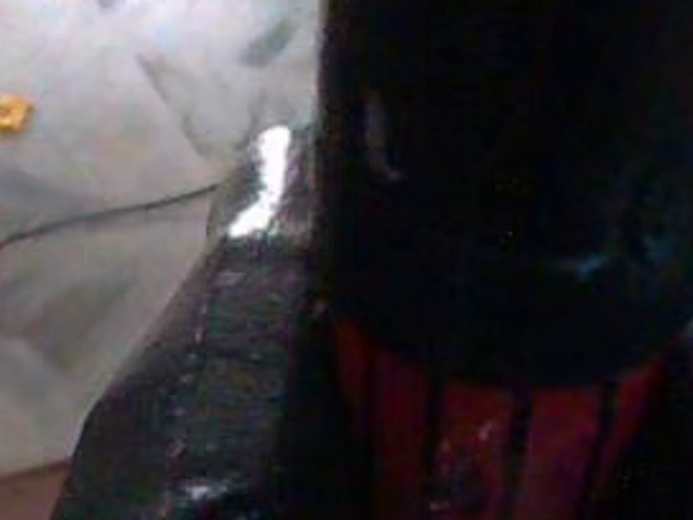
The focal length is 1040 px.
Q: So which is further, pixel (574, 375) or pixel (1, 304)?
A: I'd go with pixel (1, 304).
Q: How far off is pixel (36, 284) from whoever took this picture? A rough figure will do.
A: 1173mm, roughly.
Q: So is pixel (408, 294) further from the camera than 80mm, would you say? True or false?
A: False
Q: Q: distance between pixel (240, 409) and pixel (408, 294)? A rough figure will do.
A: ~12mm
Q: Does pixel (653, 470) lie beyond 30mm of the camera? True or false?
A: True
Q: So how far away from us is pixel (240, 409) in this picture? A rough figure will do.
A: The camera is 63mm from pixel (240, 409).
